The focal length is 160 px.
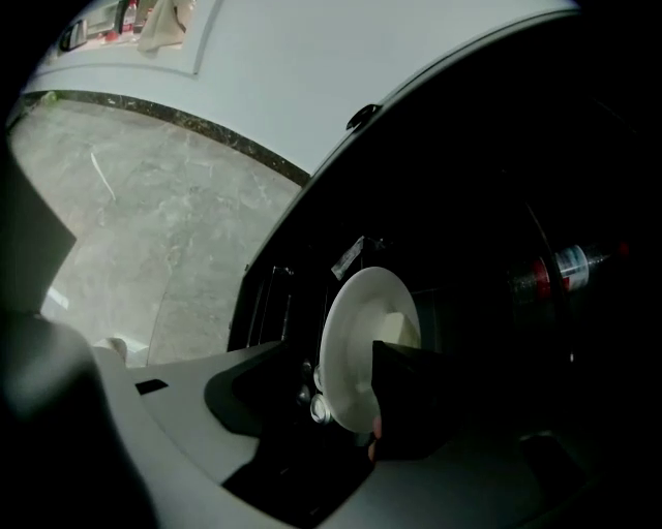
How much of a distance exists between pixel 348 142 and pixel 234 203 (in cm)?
63.6

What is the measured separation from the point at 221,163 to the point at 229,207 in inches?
9.45

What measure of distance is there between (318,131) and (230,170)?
413mm

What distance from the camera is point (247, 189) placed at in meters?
0.59

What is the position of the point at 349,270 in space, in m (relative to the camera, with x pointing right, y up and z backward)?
(0.021, -0.005, -0.176)

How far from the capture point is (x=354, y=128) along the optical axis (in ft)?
0.26

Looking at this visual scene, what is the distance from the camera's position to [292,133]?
51.9 centimetres

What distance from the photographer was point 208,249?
45.7 cm

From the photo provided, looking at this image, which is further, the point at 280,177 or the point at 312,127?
the point at 280,177

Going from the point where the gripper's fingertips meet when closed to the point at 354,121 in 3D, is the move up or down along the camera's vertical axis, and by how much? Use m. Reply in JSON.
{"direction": "up", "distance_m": 0.146}

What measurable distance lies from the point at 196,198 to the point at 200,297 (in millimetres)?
367

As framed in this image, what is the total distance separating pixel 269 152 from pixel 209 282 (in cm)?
61.8

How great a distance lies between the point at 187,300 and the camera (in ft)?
1.26

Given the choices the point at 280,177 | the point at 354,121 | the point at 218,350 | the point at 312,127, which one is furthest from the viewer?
the point at 280,177

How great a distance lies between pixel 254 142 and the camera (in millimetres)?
556

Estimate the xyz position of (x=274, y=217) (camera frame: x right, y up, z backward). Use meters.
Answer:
(-0.245, 0.211, -0.643)

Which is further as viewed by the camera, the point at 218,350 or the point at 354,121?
the point at 218,350

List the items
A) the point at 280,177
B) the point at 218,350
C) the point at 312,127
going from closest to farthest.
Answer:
the point at 218,350 → the point at 312,127 → the point at 280,177

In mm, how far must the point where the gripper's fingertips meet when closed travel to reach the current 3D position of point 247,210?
639

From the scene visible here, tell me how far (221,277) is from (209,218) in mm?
227

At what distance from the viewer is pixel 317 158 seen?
61.7 cm

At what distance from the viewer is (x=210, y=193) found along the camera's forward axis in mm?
492

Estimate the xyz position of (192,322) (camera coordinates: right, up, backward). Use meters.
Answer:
(-0.430, -0.179, -0.377)

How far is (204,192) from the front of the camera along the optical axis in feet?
1.56

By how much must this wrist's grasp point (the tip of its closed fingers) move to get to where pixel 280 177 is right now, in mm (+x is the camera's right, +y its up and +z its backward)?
(-247, 506, -607)
